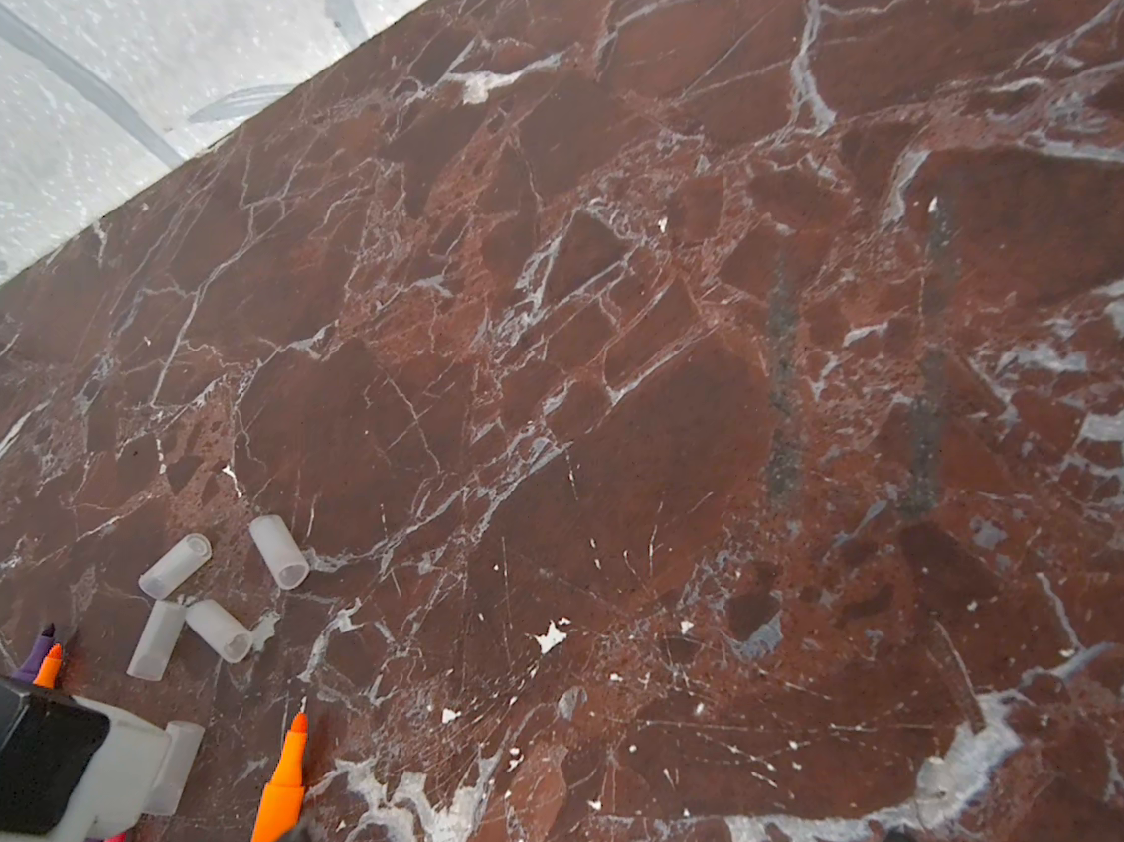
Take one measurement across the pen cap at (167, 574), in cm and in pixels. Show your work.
Real span ≈ 4.1 cm
Opposite edges: (146, 594), (206, 538)
Span in the image = √((206 − 146)² + (594 − 538)²) = 82 px
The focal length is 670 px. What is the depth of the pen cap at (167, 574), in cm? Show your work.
Distance = focal length × real span / span in the image = 670 × 4.1 / 82 = 33.5 cm
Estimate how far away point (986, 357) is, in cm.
20.8
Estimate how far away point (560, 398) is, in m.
0.280
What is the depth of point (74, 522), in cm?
42.9
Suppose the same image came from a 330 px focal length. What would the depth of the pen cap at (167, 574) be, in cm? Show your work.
Distance = focal length × real span / span in the image = 330 × 4.1 / 82 = 16.5 cm
